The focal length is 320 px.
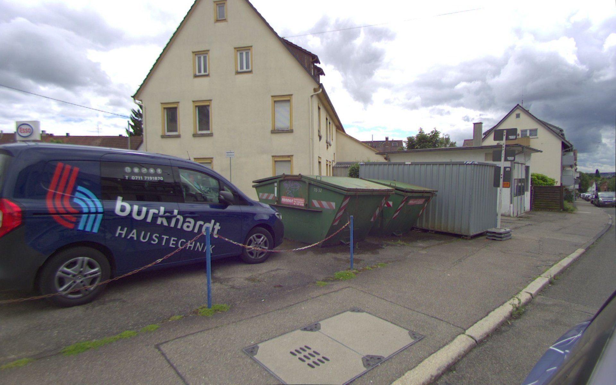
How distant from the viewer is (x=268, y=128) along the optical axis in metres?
17.1

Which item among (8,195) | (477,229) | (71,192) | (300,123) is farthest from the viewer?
(300,123)

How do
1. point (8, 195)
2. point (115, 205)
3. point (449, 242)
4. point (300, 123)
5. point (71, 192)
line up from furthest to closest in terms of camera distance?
point (300, 123), point (449, 242), point (115, 205), point (71, 192), point (8, 195)

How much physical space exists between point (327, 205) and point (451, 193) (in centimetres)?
460

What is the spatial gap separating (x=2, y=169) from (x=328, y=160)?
20016mm

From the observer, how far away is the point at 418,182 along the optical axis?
10.2 metres

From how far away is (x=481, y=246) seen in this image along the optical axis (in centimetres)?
766

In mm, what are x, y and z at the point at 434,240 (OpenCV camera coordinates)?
(3407, 1298, 8273)

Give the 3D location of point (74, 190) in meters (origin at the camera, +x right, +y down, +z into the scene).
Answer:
(-2.58, 0.02, 3.58)

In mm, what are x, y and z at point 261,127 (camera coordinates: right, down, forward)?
(-2254, -3161, 17153)

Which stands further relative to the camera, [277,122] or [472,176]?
[277,122]

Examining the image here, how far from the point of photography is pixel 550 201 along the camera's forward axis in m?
24.6

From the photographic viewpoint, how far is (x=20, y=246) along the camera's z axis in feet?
10.4

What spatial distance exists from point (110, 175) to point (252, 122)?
12.9 m

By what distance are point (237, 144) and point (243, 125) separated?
41.1 inches

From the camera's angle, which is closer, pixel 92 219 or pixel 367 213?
pixel 92 219

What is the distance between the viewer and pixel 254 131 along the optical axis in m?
17.2

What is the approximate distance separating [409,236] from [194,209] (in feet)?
20.1

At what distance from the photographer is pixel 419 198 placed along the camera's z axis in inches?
348

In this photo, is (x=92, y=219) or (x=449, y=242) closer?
(x=92, y=219)

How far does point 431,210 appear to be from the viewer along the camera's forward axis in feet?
32.4

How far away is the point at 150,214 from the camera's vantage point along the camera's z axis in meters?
4.10

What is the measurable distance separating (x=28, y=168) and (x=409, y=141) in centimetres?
2698
